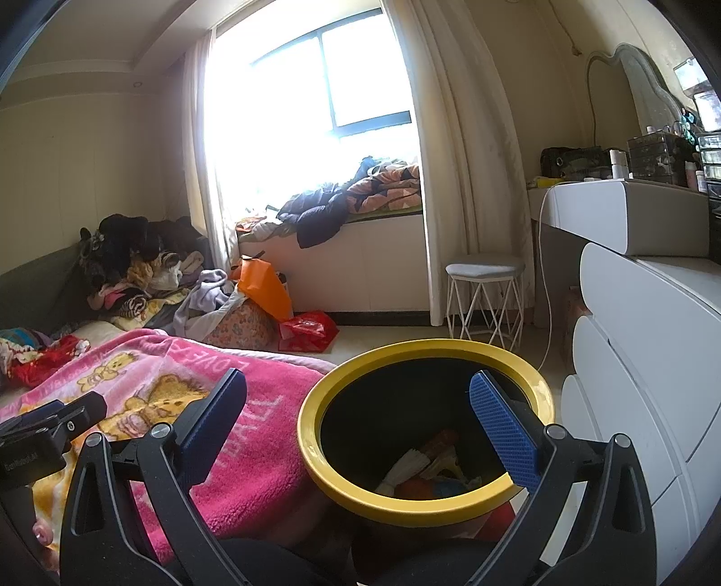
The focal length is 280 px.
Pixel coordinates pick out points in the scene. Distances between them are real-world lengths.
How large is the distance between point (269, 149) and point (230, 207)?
0.896m

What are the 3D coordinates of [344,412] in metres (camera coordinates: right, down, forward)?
(-0.017, 0.144, 0.324)

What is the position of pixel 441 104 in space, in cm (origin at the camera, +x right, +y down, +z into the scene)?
(38.9, -90.4, 103.2)

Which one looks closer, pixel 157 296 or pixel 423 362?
pixel 423 362

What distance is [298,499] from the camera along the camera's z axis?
222mm

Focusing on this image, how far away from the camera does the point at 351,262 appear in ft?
5.303

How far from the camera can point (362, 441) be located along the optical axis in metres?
0.342

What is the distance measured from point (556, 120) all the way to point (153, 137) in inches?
132.02

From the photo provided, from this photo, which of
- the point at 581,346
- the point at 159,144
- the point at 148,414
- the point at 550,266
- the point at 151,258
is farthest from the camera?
the point at 159,144

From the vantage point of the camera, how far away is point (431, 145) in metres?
1.063

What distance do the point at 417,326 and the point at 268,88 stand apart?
2.653 m

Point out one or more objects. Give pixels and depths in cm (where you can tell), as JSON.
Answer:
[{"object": "collected trash", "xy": [424, 473], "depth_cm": 34.2}, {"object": "white wire-frame stool", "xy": [485, 280]}]

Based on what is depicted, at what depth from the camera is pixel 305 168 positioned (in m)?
2.259

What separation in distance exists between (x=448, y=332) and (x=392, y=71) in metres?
2.071

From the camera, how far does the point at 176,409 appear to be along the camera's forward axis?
32.7 centimetres

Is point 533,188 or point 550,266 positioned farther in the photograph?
point 550,266

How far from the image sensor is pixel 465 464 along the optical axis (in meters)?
0.354

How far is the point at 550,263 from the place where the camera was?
3.620 ft
